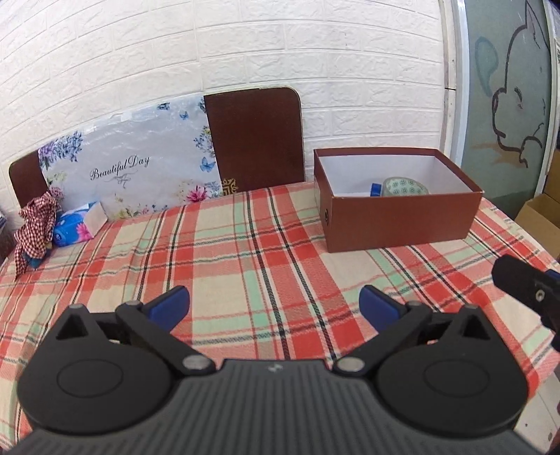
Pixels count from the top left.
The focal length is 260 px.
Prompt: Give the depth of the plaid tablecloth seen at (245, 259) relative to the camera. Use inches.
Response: The depth is 16.4 in.

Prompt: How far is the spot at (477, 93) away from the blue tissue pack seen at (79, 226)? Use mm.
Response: I get 1210 mm.

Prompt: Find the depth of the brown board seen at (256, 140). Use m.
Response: Depth: 0.569 m.

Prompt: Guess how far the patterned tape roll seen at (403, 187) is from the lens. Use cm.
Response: Close to 45.2 cm.

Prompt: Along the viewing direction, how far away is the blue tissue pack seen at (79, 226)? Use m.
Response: It's roughly 0.483 m from the lens.

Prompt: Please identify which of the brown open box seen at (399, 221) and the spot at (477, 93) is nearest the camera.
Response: Going with the brown open box seen at (399, 221).

